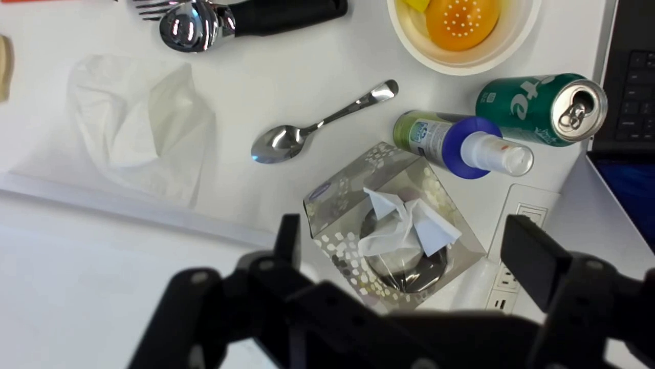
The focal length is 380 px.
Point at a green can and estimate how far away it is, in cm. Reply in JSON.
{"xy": [542, 108], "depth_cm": 32.9}
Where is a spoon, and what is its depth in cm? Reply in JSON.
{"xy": [286, 142], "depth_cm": 40.8}
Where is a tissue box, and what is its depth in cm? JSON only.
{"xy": [399, 231], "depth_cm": 28.6}
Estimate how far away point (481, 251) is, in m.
0.33
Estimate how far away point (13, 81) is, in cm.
36.4
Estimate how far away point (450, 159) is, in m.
0.30
